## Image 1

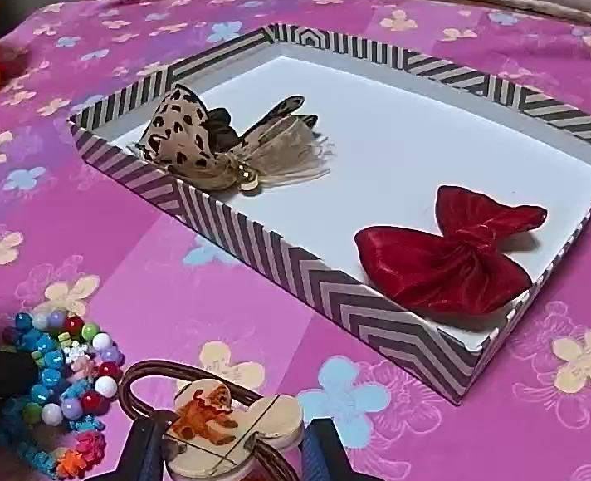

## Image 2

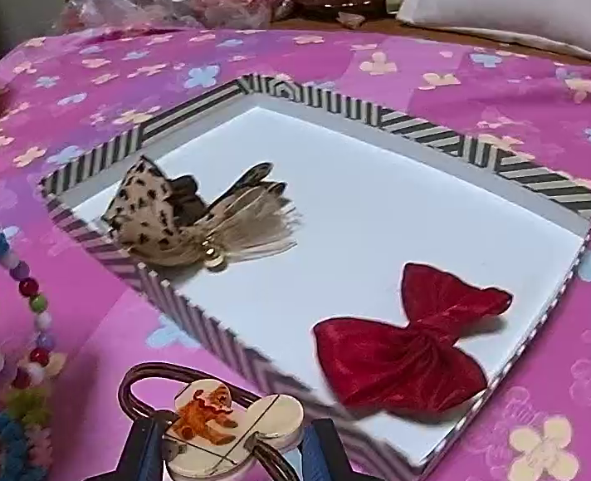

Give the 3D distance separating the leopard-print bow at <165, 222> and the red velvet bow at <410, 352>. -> roughly 15.7 centimetres
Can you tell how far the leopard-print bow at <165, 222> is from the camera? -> roughly 29.1 centimetres
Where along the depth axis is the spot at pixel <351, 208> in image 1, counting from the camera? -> roughly 29.2 centimetres
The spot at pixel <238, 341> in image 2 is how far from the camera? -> roughly 21.6 centimetres
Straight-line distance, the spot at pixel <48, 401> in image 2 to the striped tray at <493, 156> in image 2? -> roughly 31.7 centimetres
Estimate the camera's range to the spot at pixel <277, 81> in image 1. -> roughly 43.5 centimetres
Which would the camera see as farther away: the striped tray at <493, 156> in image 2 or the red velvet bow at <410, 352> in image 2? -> the striped tray
